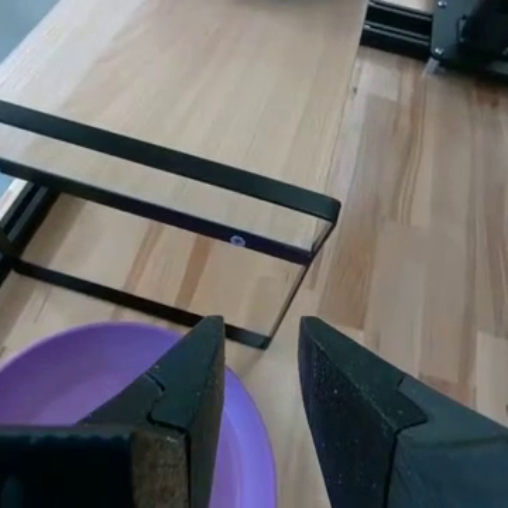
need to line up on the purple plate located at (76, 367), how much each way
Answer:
That's 0.112 metres left and 0.120 metres down.
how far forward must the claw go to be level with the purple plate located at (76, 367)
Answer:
Approx. 0.168 metres.
